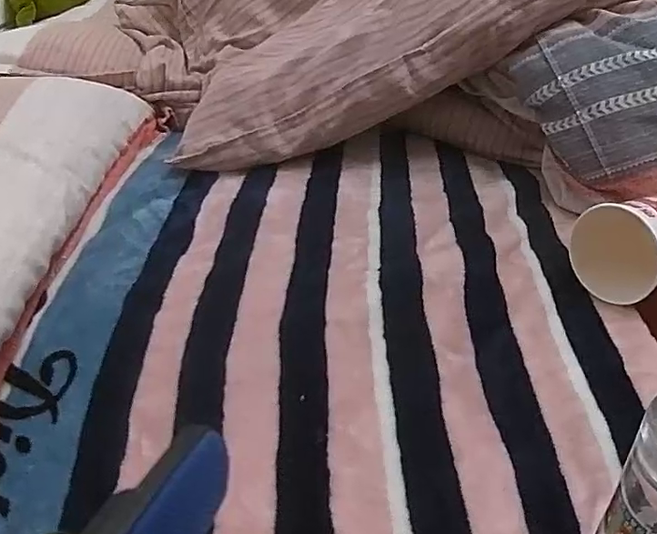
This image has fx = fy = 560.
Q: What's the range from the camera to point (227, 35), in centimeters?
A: 68.6
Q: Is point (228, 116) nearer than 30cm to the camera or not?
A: No.
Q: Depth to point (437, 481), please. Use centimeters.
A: 29.8
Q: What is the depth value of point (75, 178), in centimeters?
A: 48.4
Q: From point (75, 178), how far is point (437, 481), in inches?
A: 16.1
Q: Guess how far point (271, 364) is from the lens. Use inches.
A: 14.6
